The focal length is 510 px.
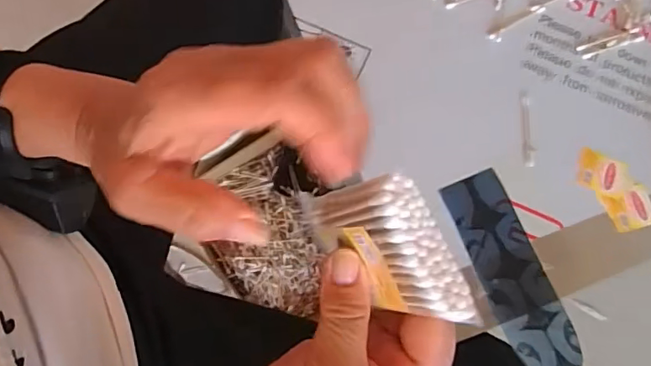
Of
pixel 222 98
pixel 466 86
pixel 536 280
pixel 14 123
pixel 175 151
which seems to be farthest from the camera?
pixel 466 86

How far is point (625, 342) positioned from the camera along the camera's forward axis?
0.917 metres

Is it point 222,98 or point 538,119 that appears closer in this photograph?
point 222,98

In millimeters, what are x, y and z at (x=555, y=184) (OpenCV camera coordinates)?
(220, 1, 499)

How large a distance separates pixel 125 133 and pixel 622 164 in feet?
1.593

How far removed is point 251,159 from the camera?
918mm

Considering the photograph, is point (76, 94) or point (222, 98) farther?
point (76, 94)

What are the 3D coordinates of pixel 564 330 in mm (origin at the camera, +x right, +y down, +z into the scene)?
(210, 130, 459)

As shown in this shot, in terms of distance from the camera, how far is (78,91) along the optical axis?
241mm

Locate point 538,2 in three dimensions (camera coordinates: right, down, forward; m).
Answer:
(0.221, -0.188, 0.540)

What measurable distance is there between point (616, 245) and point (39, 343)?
0.480m

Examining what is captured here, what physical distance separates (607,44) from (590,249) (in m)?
0.215

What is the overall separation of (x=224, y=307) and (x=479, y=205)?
25.2 centimetres

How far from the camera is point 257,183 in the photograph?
0.901m

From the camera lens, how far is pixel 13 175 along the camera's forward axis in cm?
27.0

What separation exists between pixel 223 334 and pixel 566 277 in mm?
312

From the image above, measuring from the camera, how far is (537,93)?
522mm

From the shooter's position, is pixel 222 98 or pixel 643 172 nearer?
pixel 222 98

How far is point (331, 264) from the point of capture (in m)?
0.219

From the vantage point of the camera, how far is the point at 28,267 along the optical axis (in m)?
0.270

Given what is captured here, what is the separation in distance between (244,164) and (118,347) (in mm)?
641

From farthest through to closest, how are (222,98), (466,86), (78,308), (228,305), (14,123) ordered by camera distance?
(466,86) → (228,305) → (78,308) → (14,123) → (222,98)

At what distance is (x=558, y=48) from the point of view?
1.751 feet
